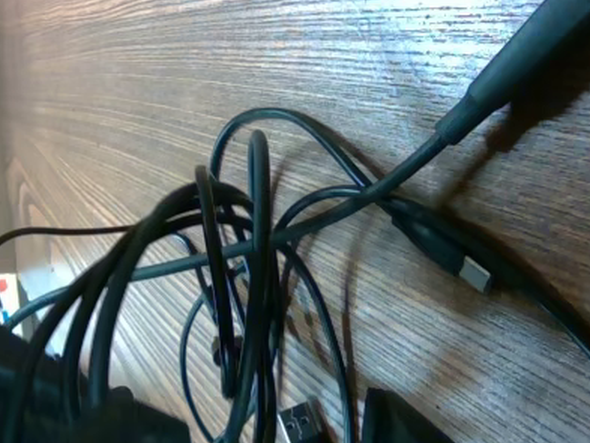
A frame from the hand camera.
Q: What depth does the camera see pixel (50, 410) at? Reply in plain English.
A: 0.11m, roughly.
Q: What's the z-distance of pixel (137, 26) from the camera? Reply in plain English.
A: Depth: 0.27m.
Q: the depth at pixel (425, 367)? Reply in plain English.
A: The camera is 0.14m from pixel (425, 367).
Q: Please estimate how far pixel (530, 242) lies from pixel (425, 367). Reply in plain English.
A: Roughly 0.05m.
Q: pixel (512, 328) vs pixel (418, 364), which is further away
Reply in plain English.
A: My answer is pixel (418, 364).
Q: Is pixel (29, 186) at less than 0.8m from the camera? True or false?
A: True.
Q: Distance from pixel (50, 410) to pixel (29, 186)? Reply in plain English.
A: It's about 0.58m.
